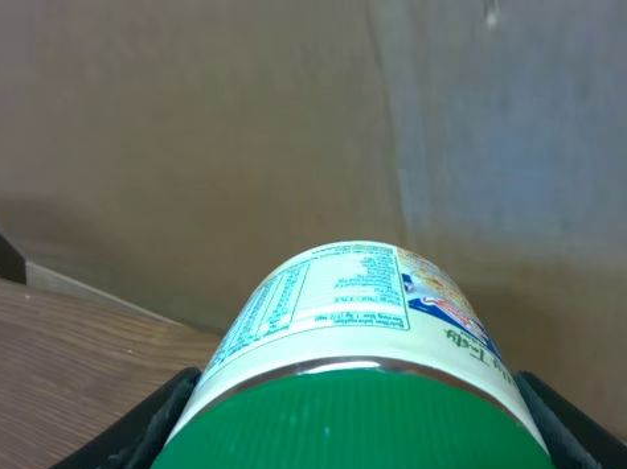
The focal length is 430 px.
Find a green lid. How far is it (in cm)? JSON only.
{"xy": [343, 422], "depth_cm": 6.0}
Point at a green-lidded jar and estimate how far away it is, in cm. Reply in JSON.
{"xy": [355, 385], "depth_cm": 6.5}
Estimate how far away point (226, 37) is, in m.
0.210
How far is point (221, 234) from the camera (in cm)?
31.3
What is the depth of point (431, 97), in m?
0.178
